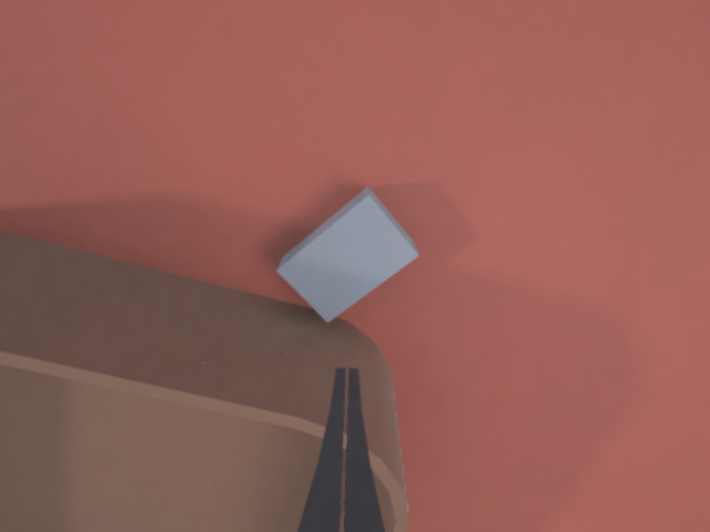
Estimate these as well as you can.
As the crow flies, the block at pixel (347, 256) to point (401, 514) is 10 cm.
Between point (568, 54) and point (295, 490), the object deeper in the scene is point (295, 490).
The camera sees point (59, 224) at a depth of 18 cm.
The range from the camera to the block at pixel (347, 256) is 17 cm.
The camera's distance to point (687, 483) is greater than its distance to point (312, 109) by 8 cm.
